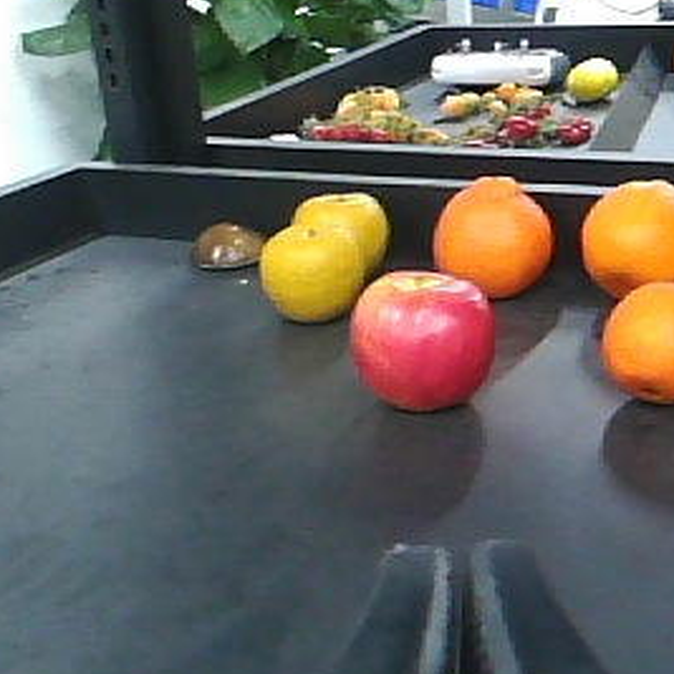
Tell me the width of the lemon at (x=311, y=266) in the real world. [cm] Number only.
8
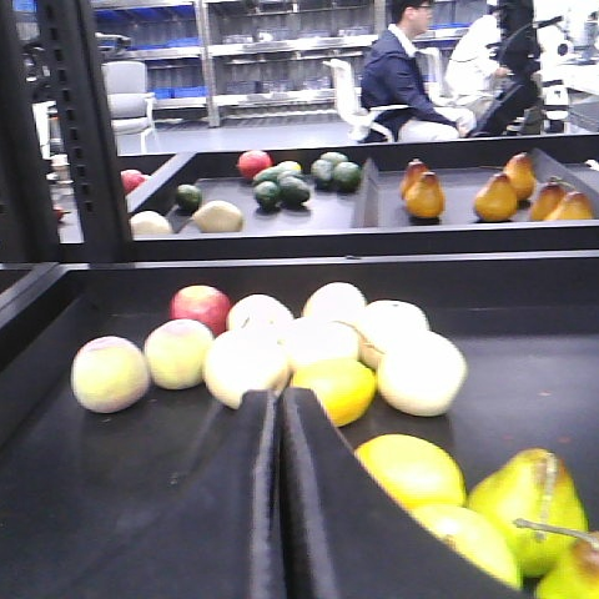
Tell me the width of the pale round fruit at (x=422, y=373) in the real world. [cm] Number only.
7
